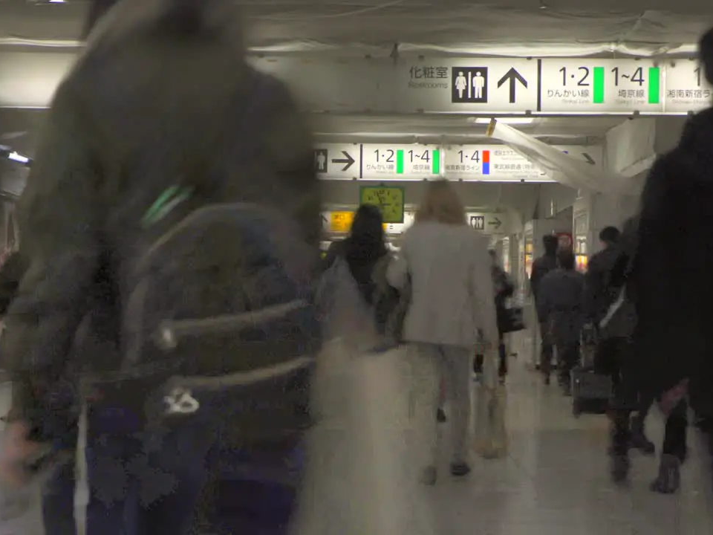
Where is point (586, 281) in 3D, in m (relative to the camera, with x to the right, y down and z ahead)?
(1.67, 0.11, 7.22)

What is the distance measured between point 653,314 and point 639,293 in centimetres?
9

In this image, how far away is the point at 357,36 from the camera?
9111mm

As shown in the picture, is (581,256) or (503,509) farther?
(581,256)

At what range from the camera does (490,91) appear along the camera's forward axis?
31.2 ft

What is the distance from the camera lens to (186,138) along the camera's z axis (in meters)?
1.67

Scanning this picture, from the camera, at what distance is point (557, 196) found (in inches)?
842

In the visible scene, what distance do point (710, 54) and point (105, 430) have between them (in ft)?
6.84

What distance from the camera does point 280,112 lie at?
1.79 metres

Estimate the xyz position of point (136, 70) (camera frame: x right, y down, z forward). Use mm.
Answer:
(-377, -338, 1720)

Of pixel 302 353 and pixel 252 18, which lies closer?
pixel 302 353

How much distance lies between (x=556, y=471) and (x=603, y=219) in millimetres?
7271

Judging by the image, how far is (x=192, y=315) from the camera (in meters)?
1.63

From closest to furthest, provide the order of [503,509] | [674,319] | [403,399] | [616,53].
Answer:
[674,319] → [403,399] → [503,509] → [616,53]

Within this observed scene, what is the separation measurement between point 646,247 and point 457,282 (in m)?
3.35

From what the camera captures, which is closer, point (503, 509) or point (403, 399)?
point (403, 399)

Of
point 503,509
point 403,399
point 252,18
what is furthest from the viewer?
point 503,509

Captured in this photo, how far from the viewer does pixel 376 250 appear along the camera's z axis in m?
7.75

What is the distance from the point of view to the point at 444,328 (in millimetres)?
6208

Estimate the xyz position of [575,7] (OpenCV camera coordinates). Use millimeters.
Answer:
(1875, -2218, 8493)

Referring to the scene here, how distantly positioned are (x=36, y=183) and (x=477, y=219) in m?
25.4

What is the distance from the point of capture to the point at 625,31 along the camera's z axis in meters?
8.75

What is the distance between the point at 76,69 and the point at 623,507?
483 cm
